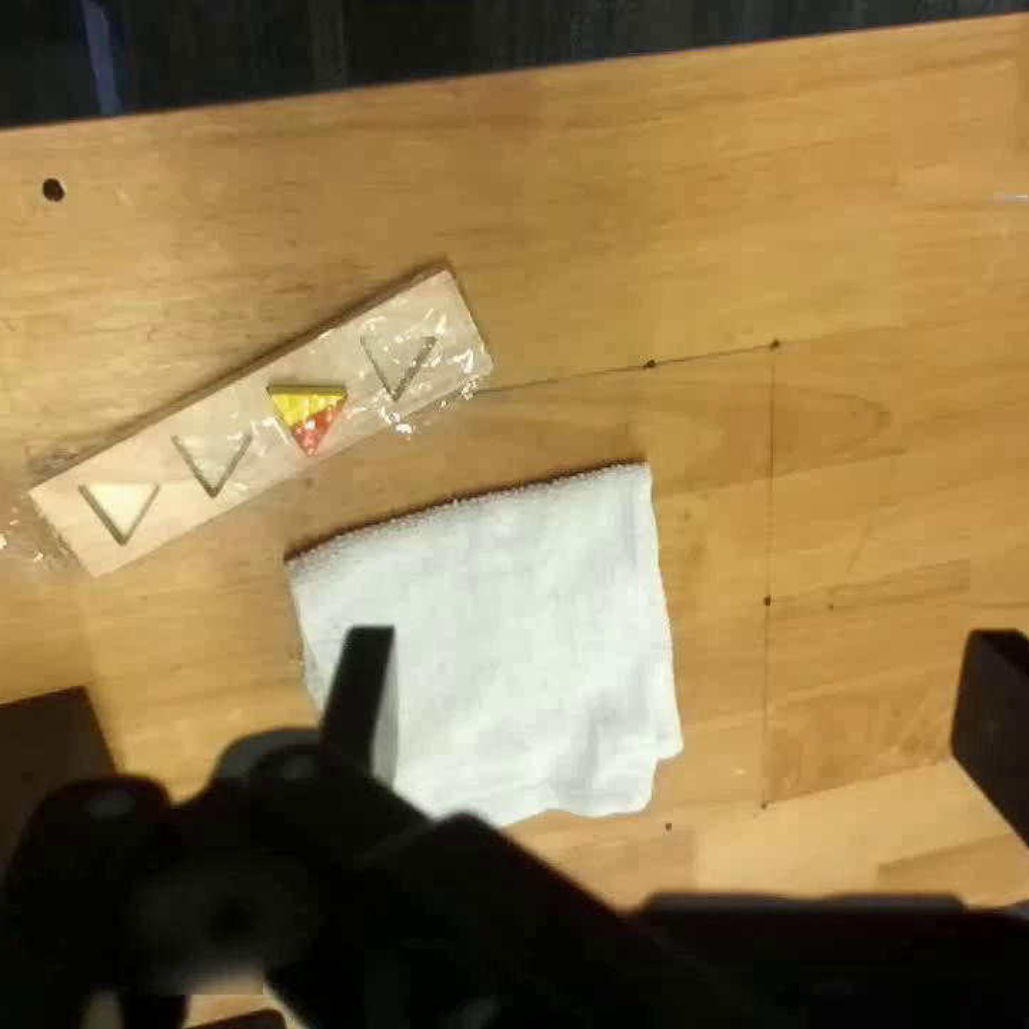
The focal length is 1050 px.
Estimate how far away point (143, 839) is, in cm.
10.2
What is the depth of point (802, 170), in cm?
50.9
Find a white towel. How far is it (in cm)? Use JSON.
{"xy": [513, 580], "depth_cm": 55.4}
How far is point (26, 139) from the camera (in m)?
0.43
